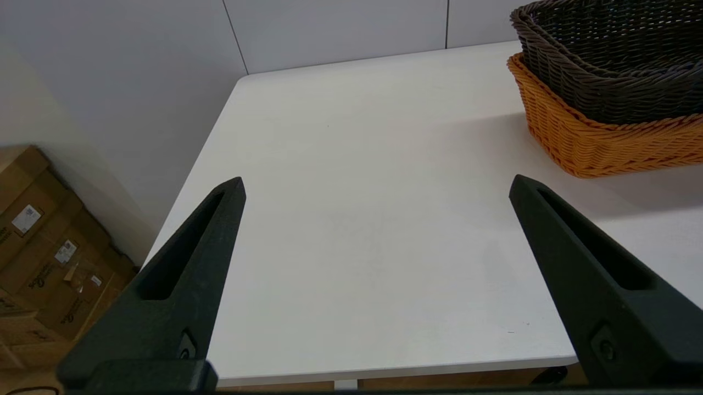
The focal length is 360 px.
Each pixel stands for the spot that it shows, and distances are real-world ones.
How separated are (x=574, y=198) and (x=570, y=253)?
34.7 centimetres

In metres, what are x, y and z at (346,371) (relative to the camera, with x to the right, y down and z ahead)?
(-0.008, 0.133, 0.277)

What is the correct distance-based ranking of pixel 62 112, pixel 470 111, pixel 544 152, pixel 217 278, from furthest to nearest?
pixel 62 112 → pixel 470 111 → pixel 544 152 → pixel 217 278

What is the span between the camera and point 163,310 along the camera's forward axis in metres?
0.069

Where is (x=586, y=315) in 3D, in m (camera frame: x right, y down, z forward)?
(0.053, 0.026, 0.081)

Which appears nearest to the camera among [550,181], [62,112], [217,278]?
[217,278]

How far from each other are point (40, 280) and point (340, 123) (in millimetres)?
866

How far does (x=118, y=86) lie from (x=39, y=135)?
0.295 meters

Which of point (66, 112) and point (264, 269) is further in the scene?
point (66, 112)

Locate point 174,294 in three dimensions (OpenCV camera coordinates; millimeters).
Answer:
(-38, 19, 73)

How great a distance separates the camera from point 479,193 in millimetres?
402

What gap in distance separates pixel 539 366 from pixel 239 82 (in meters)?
0.649

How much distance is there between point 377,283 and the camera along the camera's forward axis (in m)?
0.331

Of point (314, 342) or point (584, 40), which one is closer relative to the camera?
point (314, 342)

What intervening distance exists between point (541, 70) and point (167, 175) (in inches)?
32.82

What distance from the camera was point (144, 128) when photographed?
77.6cm

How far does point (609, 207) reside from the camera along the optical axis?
1.205 ft

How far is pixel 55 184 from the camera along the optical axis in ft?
2.962

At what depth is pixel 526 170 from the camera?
0.422 metres

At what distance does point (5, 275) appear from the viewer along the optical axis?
2.549ft

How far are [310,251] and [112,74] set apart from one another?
0.617m

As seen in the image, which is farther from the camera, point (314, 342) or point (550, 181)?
point (550, 181)

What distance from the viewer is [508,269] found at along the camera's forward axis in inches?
12.92
